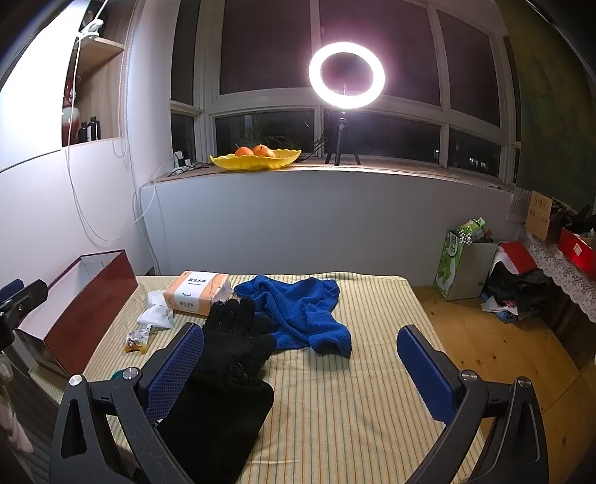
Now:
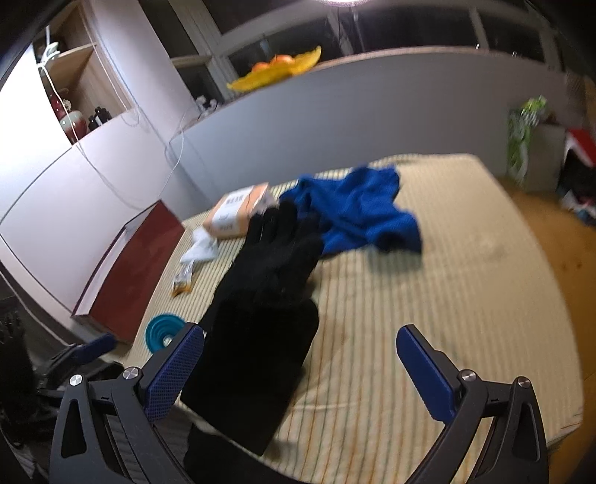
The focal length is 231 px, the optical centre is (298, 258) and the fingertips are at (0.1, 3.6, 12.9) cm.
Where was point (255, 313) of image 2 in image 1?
[228, 390]
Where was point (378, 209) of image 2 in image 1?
[320, 320]
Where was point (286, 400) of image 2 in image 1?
[246, 456]
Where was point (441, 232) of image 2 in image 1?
[367, 343]
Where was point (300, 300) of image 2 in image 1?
[261, 385]
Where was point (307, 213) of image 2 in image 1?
[262, 313]
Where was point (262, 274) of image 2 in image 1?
[226, 358]
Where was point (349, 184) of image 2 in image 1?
[297, 292]
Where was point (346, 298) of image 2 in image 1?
[290, 386]
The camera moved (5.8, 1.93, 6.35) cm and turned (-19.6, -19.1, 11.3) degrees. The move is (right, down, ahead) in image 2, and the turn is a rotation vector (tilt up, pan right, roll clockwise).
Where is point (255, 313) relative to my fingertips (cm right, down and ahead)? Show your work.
Same point in image 1: (228, 390)
Lens distortion: too large to triangulate
Depth by eye ≈ 18.3 cm
Right of the camera ≈ -3.5 cm
Down from the camera ≈ 4.6 cm
From the fingertips = (right, down, depth) − fingertips = (-3.5, 4.6, 18.3) − (0.1, 3.6, 12.9) = (-3.6, 1.0, 5.4) cm
Is that point where the fingertips would close? no
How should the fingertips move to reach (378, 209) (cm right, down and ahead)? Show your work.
Same point in image 1: (320, 320)
Lens distortion: too large to triangulate
Depth by eye ≈ 25.8 cm
Right of the camera ≈ 9.5 cm
Down from the camera ≈ -5.8 cm
From the fingertips = (right, down, depth) − fingertips = (9.5, -5.8, 25.8) − (0.1, 3.6, 12.9) = (9.4, -9.4, 12.9) cm
Is that point where the fingertips would close? no
